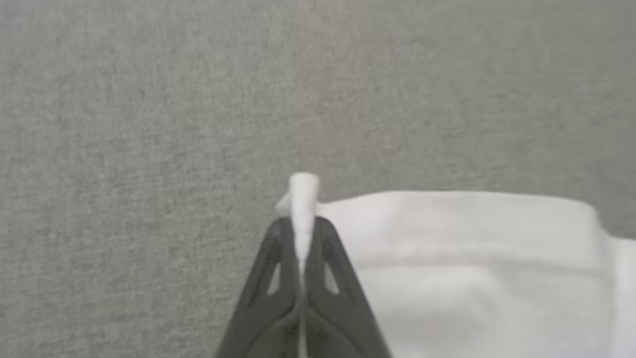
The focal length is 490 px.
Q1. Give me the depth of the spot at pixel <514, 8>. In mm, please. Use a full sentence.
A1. The spot at pixel <514, 8> is at a depth of 200 millimetres.

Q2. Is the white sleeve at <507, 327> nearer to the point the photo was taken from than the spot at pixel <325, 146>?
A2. Yes.

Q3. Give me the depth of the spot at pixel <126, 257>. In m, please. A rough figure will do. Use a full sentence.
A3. The range from the camera to the spot at pixel <126, 257> is 0.13 metres.

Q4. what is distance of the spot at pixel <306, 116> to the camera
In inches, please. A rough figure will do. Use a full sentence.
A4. The range from the camera to the spot at pixel <306, 116> is 6 inches.

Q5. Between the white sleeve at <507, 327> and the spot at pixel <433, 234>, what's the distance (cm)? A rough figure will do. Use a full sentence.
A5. The actual distance between the white sleeve at <507, 327> and the spot at pixel <433, 234> is close to 3 centimetres.

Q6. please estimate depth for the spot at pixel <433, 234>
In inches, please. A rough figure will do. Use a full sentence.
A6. The camera sees the spot at pixel <433, 234> at a depth of 5 inches.

